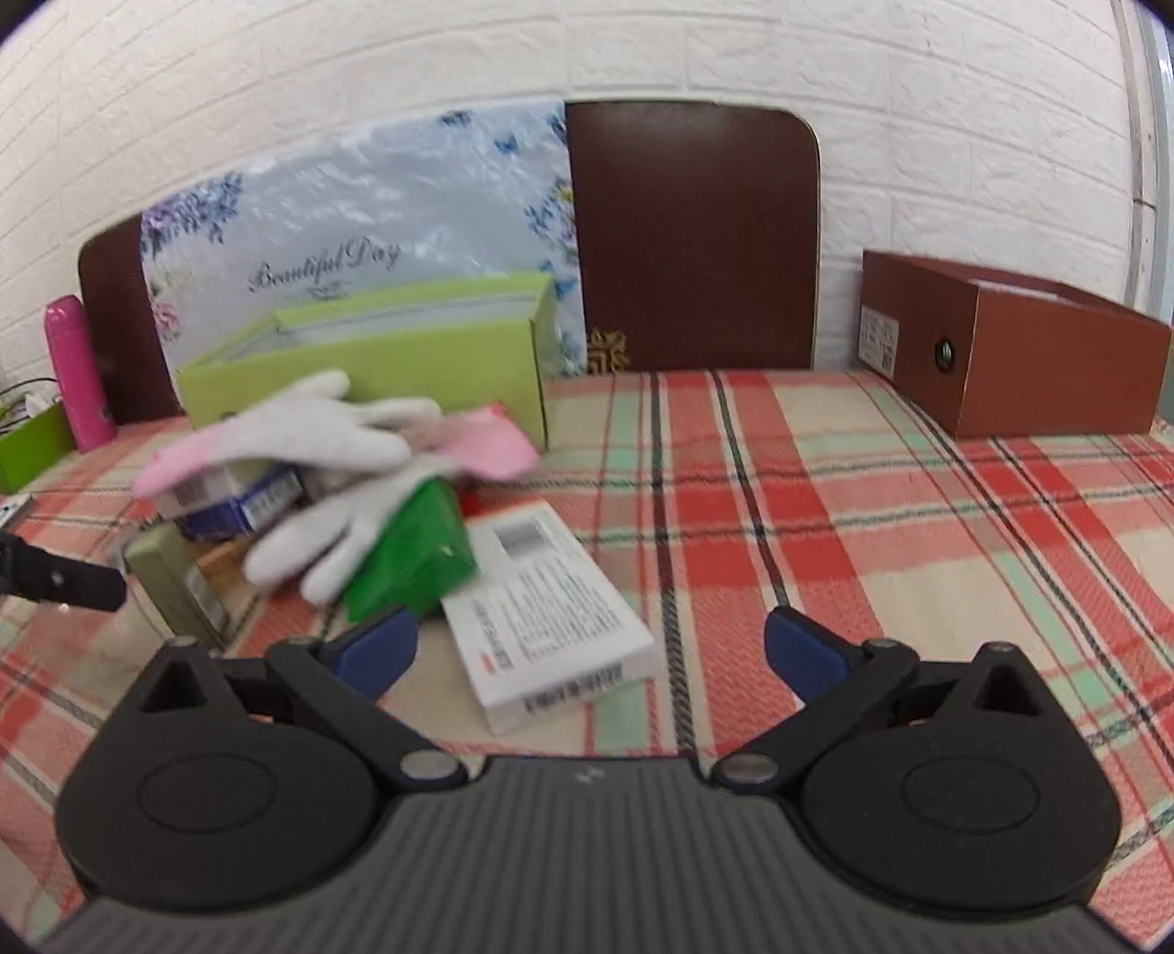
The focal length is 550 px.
<question>To end up at the white carton near 544,610, should the brown box near 1028,368 be nudged left or right?</question>
<answer>left</answer>
<question>To drag the white carton near 544,610 across to the brown box near 1028,368, does it go up or down in the image?</question>
<answer>up</answer>
<question>Is the white carton near 544,610 wider than what fits between fingers that open to 1 in?</question>
<answer>yep</answer>
